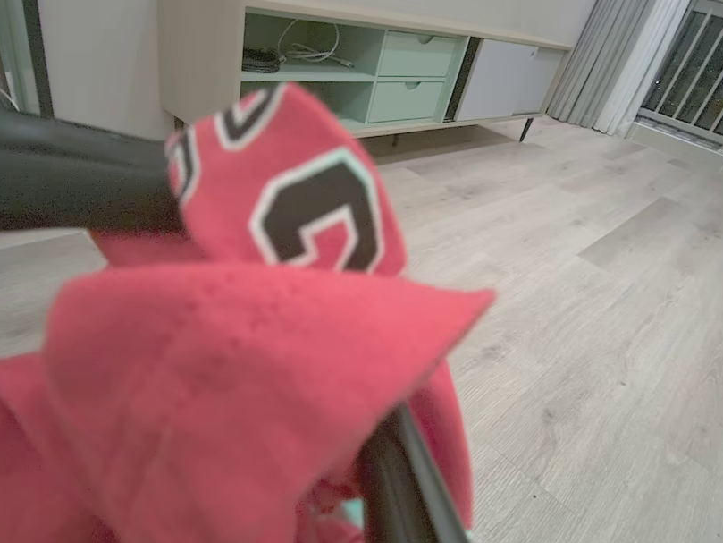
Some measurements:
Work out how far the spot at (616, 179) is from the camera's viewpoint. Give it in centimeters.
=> 249.5 centimeters.
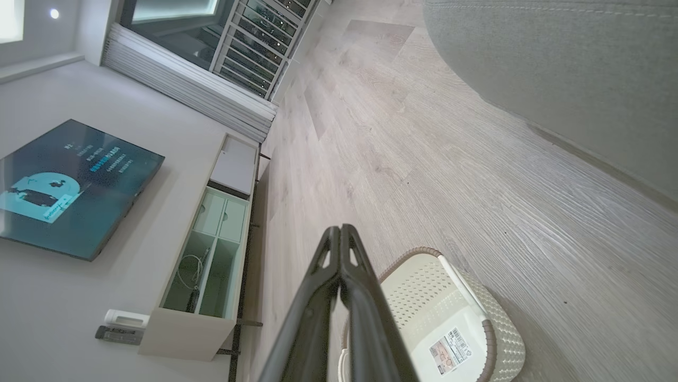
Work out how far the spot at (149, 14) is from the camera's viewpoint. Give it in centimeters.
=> 357.2 centimeters.
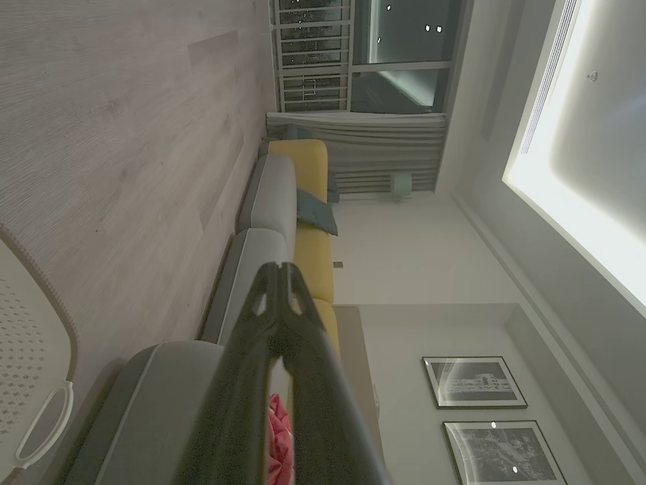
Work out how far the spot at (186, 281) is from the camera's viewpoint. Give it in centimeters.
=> 129.4 centimeters.
